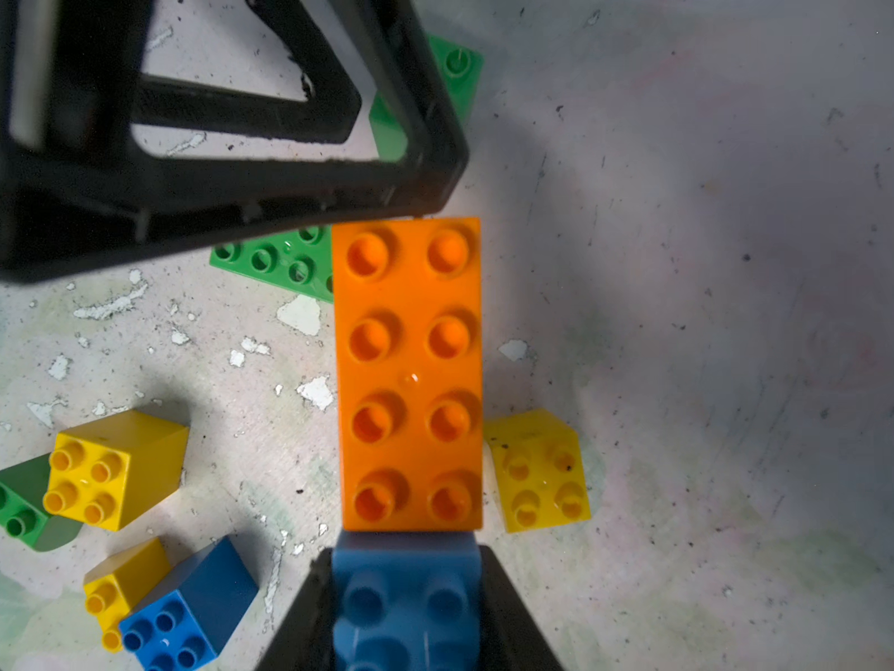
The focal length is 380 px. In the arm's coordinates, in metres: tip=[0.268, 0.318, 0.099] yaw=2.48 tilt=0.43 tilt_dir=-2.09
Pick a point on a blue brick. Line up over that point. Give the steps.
Blue brick: at (407, 604)
Going straight down, the gripper lands at: (399, 563)
Offset right in the image ≈ 0.002 m
Offset up in the image ≈ 0.002 m
Image right, in the arm's axes = (cos(yaw), sin(yaw)) = (cos(2.48), sin(2.48)) = (-0.789, 0.614)
Image up, in the arm's axes = (-sin(yaw), cos(yaw)) = (-0.614, -0.789)
Move = offset right × image right + offset up × image up = 0.002 × (-0.789, 0.614) + 0.002 × (-0.614, -0.789) = (-0.003, 0.000) m
Target = tip + move = (0.268, 0.318) + (-0.003, 0.000) = (0.265, 0.318) m
Length of the move = √((-0.003)² + 0.000²) = 0.003 m
Lined up already (within 0.02 m)? 0.003 < 0.02, so yes
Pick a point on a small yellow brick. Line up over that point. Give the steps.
Small yellow brick: at (540, 470)
Going straight down, the gripper lands at: (399, 563)
Offset right in the image ≈ 0.048 m
Offset up in the image ≈ 0.006 m
Image right, in the arm's axes = (cos(yaw), sin(yaw)) = (cos(2.48), sin(2.48)) = (-0.789, 0.614)
Image up, in the arm's axes = (-sin(yaw), cos(yaw)) = (-0.614, -0.789)
Move = offset right × image right + offset up × image up = 0.048 × (-0.789, 0.614) + 0.006 × (-0.614, -0.789) = (-0.042, 0.025) m
Target = tip + move = (0.268, 0.318) + (-0.042, 0.025) = (0.226, 0.343) m
Length of the move = √((-0.042)² + 0.025²) = 0.049 m
Lined up already (within 0.02 m)? 0.049 ≥ 0.02, so no
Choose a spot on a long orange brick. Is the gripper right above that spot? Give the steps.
Long orange brick: at (409, 378)
Going straight down, the gripper lands at: (399, 563)
Offset right in the image ≈ 0.003 m
Offset up in the image ≈ 0.045 m
Image right, in the arm's axes = (cos(yaw), sin(yaw)) = (cos(2.48), sin(2.48)) = (-0.789, 0.614)
Image up, in the arm's axes = (-sin(yaw), cos(yaw)) = (-0.614, -0.789)
Move = offset right × image right + offset up × image up = 0.003 × (-0.789, 0.614) + 0.045 × (-0.614, -0.789) = (-0.030, -0.034) m
Target = tip + move = (0.268, 0.318) + (-0.030, -0.034) = (0.238, 0.284) m
Length of the move = √((-0.030)² + (-0.034)²) = 0.045 m
Lined up (within 0.02 m)? 0.045 ≥ 0.02, so no
